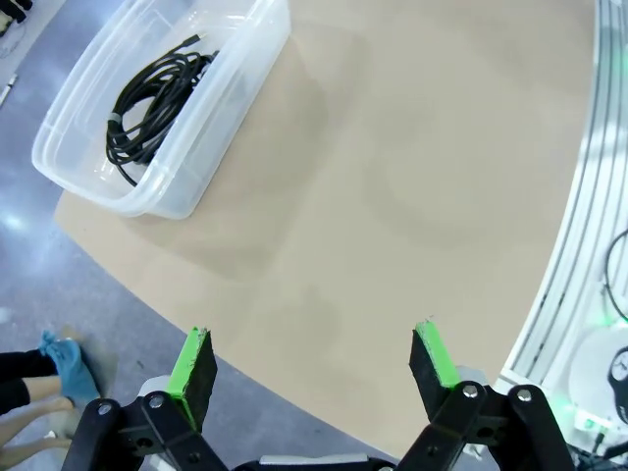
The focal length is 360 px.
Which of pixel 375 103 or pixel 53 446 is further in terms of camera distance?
pixel 53 446

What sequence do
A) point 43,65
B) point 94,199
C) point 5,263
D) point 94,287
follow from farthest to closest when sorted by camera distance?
1. point 43,65
2. point 5,263
3. point 94,287
4. point 94,199

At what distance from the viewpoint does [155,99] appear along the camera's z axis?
1.244ft

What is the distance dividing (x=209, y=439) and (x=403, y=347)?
1.18 meters

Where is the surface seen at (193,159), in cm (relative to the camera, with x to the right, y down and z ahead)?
(-11.5, -8.0, 32.5)

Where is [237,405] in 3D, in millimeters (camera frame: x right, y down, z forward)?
(-273, 597, 1184)

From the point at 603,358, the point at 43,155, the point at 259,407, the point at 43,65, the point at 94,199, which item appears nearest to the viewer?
the point at 94,199

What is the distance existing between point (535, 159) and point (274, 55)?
1.081 ft

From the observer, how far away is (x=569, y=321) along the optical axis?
424 millimetres

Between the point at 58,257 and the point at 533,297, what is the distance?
1.92 m

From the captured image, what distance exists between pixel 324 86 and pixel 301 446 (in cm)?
117.2

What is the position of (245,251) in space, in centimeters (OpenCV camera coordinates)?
(-7.0, 1.0, 36.5)

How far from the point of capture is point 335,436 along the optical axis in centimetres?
111.2

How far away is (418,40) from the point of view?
1.260 feet

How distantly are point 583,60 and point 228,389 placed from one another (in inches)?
53.35

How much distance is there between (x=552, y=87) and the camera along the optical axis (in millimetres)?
346

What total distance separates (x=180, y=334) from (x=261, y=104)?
114.9 cm

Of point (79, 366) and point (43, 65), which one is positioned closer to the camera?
point (79, 366)

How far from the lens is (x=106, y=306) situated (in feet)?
4.54

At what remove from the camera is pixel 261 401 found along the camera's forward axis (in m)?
1.17

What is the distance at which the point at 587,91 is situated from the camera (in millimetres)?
337

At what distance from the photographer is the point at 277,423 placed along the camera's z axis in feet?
3.78

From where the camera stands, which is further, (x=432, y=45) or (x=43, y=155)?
(x=432, y=45)
